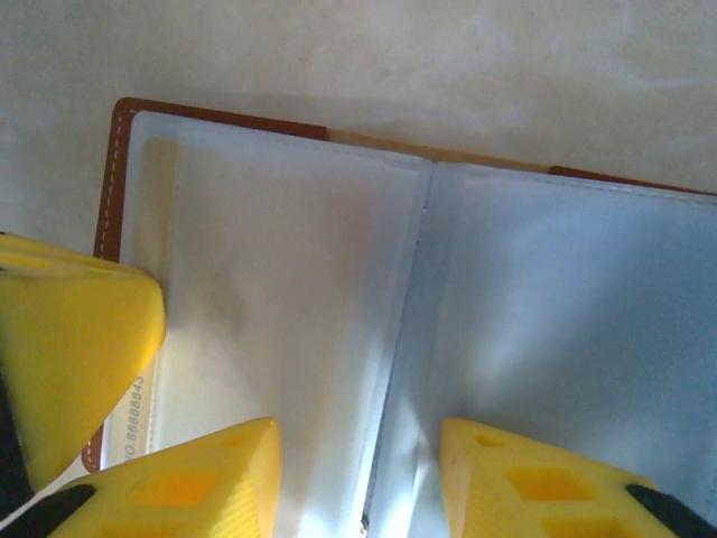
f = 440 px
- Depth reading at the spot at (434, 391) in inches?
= 3.4
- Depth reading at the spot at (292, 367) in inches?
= 3.8
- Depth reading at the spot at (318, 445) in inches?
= 3.8
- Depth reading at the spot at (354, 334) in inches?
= 3.6
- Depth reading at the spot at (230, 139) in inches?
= 3.7
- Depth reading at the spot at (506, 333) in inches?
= 3.2
